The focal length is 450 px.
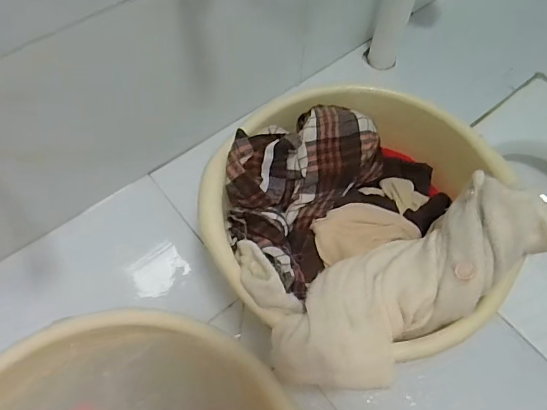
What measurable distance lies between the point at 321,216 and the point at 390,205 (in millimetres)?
105

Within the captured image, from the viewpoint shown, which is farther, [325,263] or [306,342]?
[325,263]

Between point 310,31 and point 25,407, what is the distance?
626 mm

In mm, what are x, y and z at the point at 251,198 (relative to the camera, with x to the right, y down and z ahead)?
(-24, -7, 493)

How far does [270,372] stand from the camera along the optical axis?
405mm

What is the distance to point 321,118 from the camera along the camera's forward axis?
0.521m

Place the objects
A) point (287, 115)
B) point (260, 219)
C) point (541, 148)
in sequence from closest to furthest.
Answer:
point (260, 219)
point (287, 115)
point (541, 148)

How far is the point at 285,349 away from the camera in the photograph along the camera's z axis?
0.406 metres

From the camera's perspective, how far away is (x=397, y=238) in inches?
19.71

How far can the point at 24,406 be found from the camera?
0.408 metres

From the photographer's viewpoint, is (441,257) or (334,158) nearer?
(441,257)

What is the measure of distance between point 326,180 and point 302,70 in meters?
0.342

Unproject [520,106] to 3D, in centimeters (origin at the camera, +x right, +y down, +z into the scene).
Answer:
(47.4, -18.9, 85.0)

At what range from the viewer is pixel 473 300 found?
0.419 metres

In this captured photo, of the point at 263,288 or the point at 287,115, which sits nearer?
the point at 263,288

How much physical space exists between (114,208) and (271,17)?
1.181ft

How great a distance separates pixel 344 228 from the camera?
499mm

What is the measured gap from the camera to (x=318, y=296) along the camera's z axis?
0.435 m

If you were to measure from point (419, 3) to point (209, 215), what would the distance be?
718 millimetres

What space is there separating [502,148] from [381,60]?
0.318 meters

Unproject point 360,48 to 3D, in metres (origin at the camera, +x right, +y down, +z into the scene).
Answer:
(0.161, -0.289, 0.822)

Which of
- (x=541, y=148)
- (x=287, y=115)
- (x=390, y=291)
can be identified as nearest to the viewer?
(x=390, y=291)

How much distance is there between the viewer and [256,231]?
19.00 inches
